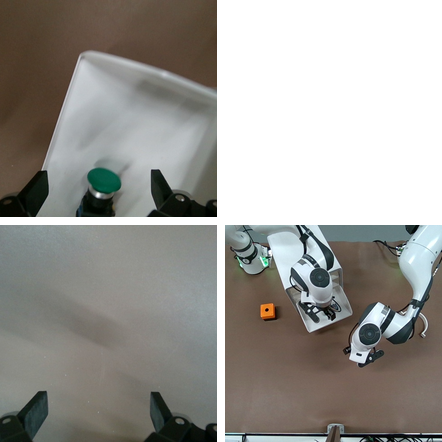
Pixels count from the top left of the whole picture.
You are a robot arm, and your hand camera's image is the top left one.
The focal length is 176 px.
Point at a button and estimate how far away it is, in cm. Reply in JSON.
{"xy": [104, 180], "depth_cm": 19.5}
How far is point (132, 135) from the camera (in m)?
0.21
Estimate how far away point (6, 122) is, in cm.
26.9
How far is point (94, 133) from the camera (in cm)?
20.9
